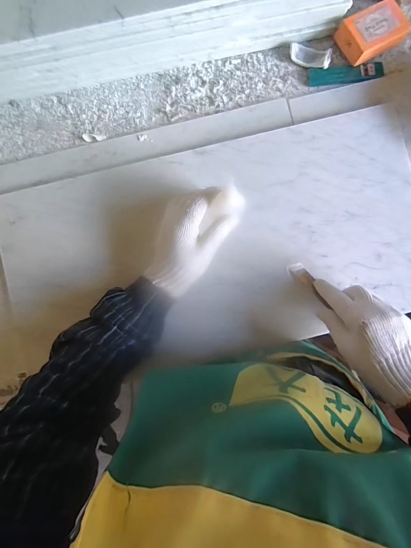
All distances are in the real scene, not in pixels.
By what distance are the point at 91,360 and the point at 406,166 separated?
496 mm

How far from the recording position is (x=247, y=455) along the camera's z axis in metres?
0.20

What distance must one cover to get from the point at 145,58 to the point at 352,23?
30.4 cm

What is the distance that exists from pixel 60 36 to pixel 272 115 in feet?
0.98

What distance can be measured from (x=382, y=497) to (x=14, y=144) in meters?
0.57

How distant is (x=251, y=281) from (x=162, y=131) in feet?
0.86

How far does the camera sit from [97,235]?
40.7 centimetres

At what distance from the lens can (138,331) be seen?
334 millimetres

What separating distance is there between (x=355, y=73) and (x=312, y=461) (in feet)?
1.65

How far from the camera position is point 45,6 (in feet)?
1.06

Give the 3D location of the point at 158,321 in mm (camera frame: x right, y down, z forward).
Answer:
(-57, 56, 355)

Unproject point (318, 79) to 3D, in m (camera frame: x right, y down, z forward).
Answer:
(0.173, -0.300, 0.400)

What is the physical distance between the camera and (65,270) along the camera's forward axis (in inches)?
16.02

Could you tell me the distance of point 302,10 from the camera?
0.36 m

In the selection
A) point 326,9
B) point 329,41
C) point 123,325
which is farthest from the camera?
point 329,41

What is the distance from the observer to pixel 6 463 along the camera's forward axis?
238 millimetres

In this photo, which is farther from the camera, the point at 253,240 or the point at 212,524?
the point at 253,240

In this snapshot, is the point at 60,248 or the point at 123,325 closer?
the point at 123,325

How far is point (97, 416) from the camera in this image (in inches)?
11.42

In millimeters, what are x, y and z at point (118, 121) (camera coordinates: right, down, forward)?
(-134, -237, 416)

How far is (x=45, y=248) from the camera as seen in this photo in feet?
1.31

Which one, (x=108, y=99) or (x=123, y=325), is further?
(x=108, y=99)

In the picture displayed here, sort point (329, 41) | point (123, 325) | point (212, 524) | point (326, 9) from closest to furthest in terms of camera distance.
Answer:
point (212, 524) → point (123, 325) → point (326, 9) → point (329, 41)
